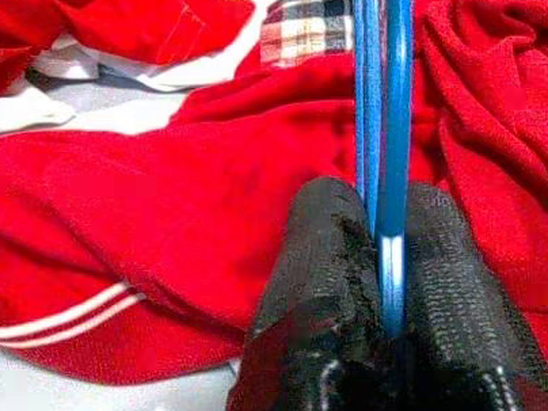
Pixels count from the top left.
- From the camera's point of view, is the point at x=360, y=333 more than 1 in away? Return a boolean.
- True
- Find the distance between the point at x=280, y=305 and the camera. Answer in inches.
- 2.5 in.
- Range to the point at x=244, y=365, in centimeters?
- 6.2 cm.
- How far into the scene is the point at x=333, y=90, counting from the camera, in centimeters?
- 20.7 cm.
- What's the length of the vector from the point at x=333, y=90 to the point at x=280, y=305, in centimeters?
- 15.6 cm.
